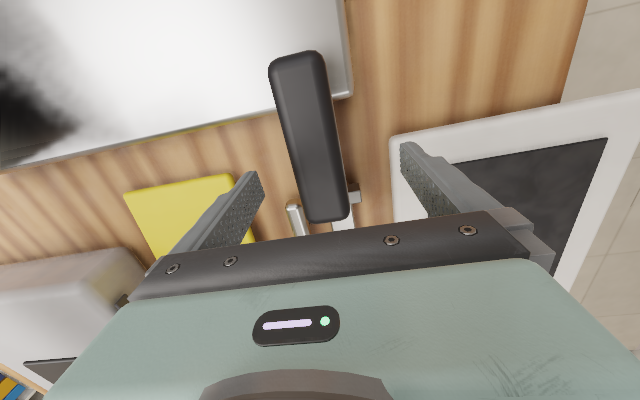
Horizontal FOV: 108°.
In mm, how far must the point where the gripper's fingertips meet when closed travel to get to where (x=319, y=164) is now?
34

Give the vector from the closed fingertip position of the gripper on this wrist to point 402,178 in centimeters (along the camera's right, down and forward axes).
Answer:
(9.2, -0.3, 9.4)

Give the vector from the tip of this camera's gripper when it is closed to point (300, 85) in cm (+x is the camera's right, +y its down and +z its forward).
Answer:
(-2.2, -7.0, 0.5)

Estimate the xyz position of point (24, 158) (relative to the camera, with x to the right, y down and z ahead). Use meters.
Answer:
(-0.365, -0.051, 0.288)

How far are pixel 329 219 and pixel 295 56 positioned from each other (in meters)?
0.15

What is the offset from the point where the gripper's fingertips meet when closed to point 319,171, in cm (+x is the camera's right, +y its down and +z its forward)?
(-0.7, -0.4, 3.5)

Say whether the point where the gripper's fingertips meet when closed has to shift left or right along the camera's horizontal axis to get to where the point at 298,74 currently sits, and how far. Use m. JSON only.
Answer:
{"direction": "left", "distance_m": 0.023}

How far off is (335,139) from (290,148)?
0.04m

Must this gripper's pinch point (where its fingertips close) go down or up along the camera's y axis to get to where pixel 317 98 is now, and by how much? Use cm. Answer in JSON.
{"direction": "up", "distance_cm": 6.1}

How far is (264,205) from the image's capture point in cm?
33.1

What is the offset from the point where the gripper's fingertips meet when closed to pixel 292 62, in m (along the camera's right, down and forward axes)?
(-0.028, -0.085, -0.001)

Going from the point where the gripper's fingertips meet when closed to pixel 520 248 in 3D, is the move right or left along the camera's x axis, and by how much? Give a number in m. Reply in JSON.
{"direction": "right", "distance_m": 0.042}

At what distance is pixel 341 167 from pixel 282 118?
0.07m

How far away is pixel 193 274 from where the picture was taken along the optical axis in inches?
2.87

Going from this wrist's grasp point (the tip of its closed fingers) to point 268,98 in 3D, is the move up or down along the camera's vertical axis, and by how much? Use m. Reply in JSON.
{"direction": "up", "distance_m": 0.083}

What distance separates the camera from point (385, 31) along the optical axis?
0.23 metres

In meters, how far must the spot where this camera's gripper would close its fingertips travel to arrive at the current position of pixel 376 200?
0.15

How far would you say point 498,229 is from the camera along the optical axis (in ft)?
0.21

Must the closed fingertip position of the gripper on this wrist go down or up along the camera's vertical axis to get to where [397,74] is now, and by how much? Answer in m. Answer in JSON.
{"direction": "up", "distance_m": 0.108}

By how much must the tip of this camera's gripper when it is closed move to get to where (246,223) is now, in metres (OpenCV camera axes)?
(-0.055, 0.038, -0.029)
